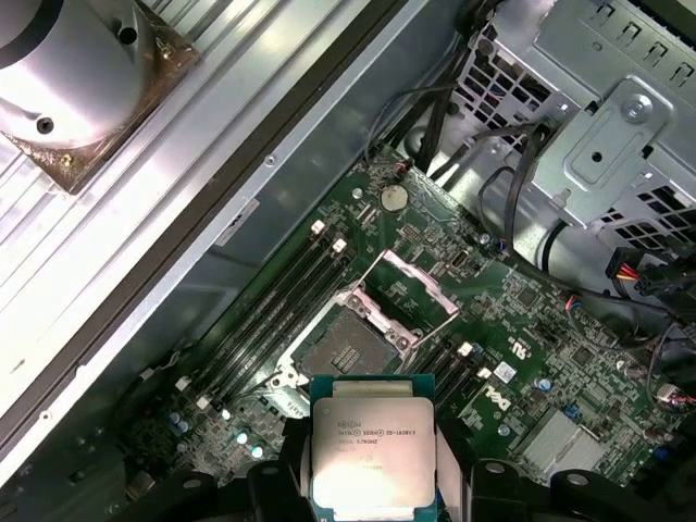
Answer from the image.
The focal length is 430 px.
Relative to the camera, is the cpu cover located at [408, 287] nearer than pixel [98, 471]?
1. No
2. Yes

1

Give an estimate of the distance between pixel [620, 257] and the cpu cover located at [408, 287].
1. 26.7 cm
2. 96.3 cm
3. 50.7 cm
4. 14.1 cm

4

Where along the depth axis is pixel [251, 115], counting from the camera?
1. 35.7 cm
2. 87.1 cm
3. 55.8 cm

1

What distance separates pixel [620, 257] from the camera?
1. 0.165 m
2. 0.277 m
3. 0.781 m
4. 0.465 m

2

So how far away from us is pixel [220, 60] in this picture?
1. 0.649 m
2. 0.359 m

2

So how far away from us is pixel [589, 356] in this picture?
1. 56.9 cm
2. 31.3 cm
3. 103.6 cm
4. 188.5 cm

2

